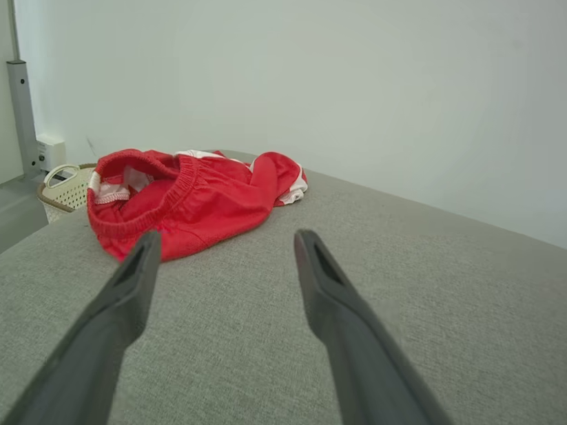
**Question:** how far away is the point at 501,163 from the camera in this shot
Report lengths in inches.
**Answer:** Maybe 24.5 in.

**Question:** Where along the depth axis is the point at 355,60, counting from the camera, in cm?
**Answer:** The point at 355,60 sits about 61.2 cm away.

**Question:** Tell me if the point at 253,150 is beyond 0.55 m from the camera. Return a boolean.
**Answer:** True

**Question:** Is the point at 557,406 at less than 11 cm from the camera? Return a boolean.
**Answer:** False

